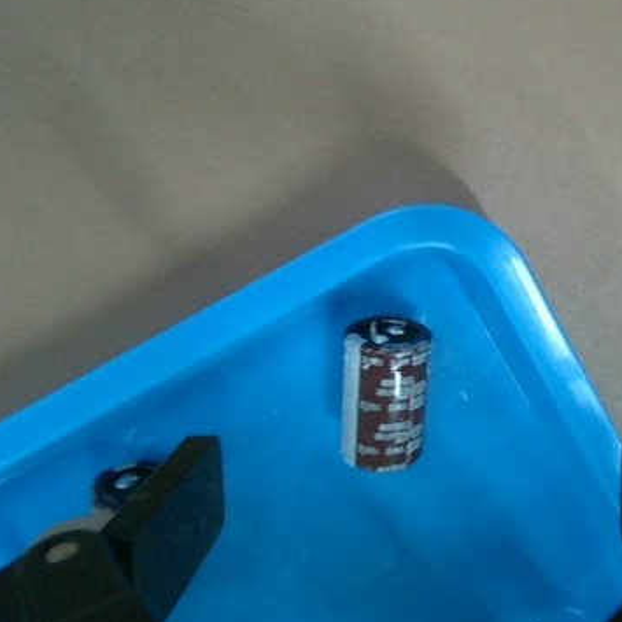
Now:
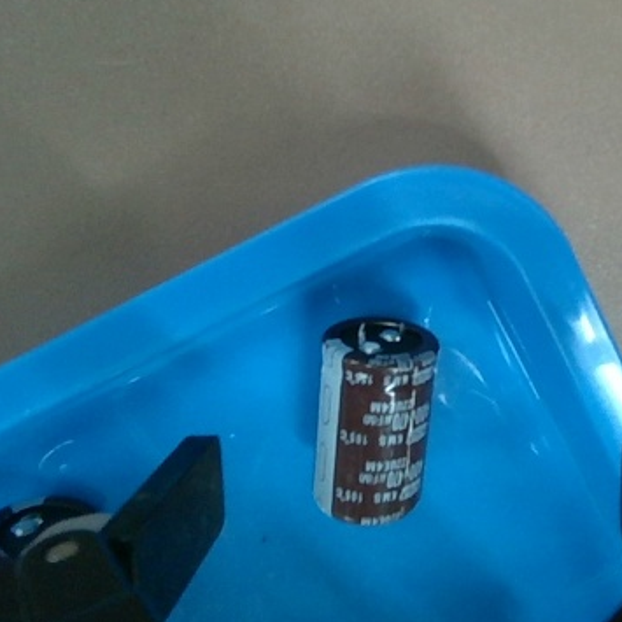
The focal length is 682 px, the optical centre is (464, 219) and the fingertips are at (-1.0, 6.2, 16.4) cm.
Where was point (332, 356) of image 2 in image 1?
[351, 346]
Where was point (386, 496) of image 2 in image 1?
[395, 450]
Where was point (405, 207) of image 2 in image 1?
[400, 235]
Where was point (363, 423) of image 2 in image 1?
[376, 395]
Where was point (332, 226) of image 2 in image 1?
[348, 252]
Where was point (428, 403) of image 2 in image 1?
[424, 379]
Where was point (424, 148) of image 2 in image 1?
[412, 188]
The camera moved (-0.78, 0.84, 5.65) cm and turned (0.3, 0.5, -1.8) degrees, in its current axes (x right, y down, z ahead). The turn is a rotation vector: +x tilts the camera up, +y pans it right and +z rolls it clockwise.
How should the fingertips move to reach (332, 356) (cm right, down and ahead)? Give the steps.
Same point in image 1: (351, 346)
Lens distortion: small, but the point shifts too little to triangulate reliably
Depth ~ 16.5 cm
Right of the camera = (x - centre x) * depth / focal length = (332 - 464) * 16.5 / 682 = -3.2 cm
Down from the camera = (y - centre y) * depth / focal length = (356 - 219) * 16.5 / 682 = 3.3 cm
Offset = (right, down, depth) - fingertips = (-3.2, 3.3, 16.5) - (-1.0, 6.2, 16.4) = (-2.2, -2.9, 0.1) cm
Between the fingers? no
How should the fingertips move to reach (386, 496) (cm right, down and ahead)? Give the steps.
Same point in image 1: (395, 450)
Lens distortion: small
With the camera's turn undone = (395, 450) rotated by (-0.3, -0.5, 1.8) degrees = (382, 452)
Parallax in y = 452 - 496 = -44 px
Pixels from centre = 452 - 219 = 233 px
Depth = (focal length * move down - pixels from centre * move ahead) / parallax = (682 * 0.84 - 233 * 5.65) / (-44) = (572.88 - 1316.45) / (-44) = -743.57 / (-44) = 16.9 cm
Right of the camera = (x - centre x) * depth / focal length = (386 - 464) * 16.9 / 682 = -1.9 cm
Down from the camera = (y - centre y) * depth / focal length = (496 - 219) * 16.9 / 682 = 6.9 cm
Offset = (right, down, depth) - fingertips = (-1.9, 6.9, 16.9) - (-1.0, 6.2, 16.4) = (-0.9, 0.7, 0.5) cm
Between the fingers? maybe
